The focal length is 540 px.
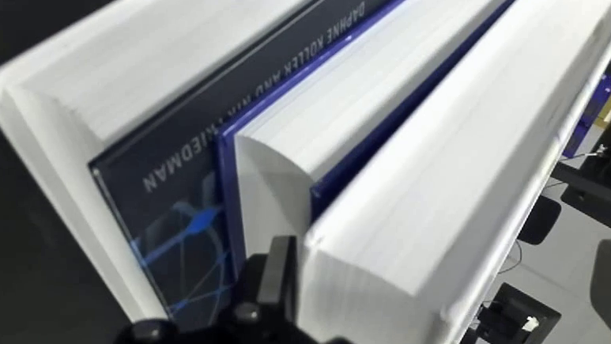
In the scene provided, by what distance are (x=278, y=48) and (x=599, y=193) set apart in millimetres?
2564

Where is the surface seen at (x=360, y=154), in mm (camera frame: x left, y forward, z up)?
(-15, 150, 5)

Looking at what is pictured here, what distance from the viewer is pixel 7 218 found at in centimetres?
17.3

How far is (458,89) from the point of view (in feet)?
0.520

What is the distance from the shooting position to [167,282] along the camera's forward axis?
0.554 feet

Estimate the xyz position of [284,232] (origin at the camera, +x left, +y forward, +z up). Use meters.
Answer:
(0.006, 0.170, -0.019)

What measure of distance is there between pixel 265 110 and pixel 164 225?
4.4cm

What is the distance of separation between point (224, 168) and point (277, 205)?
19 millimetres

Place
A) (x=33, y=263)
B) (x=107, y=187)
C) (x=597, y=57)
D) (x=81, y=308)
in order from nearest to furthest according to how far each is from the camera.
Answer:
(x=107, y=187)
(x=597, y=57)
(x=33, y=263)
(x=81, y=308)

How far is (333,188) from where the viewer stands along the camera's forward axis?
14.5cm

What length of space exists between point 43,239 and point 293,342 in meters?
0.123

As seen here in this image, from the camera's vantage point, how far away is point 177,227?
0.520 ft

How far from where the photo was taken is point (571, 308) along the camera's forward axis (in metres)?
4.273

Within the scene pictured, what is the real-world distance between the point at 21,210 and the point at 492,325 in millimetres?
3441

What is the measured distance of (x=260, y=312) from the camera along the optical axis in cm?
11.2

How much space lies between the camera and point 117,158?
128 millimetres

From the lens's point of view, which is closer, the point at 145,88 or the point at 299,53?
the point at 145,88

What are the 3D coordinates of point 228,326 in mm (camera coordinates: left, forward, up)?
(15, 108, -31)

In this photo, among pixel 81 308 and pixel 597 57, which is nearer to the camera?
pixel 597 57

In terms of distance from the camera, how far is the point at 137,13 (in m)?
0.163

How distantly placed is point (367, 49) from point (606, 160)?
8.198 ft

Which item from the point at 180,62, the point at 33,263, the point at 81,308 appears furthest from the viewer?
the point at 81,308

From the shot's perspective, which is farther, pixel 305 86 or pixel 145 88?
pixel 305 86
